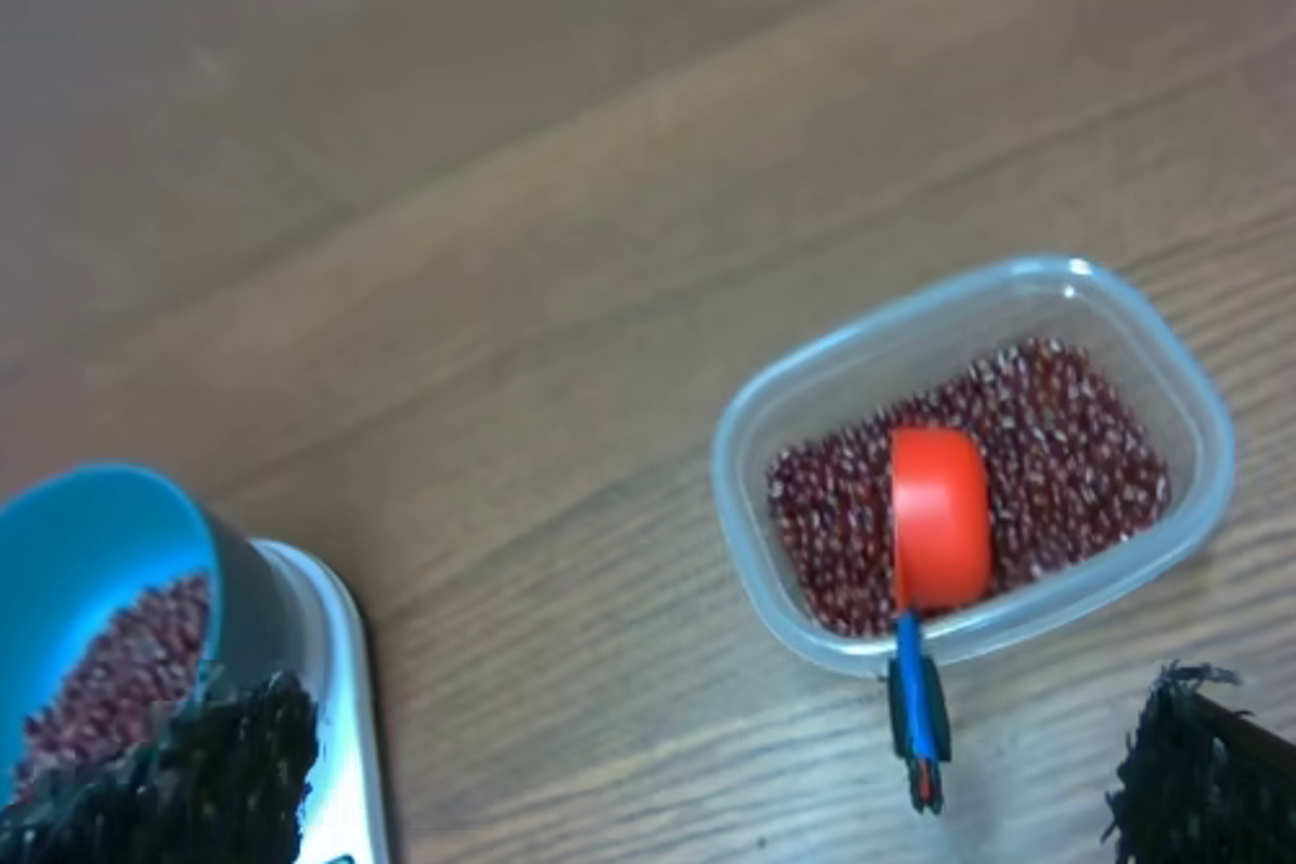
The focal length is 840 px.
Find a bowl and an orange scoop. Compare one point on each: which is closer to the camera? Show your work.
Bowl: pixel (1043, 293), depth ~ 30.0 cm
Orange scoop: pixel (940, 487), depth ~ 26.9 cm
Comparison: 26.9 < 30.0
Answer: orange scoop
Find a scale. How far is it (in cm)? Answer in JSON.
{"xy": [327, 637], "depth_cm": 36.1}
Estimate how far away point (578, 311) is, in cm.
44.1
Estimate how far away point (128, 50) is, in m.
0.409
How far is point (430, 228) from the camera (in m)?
0.501
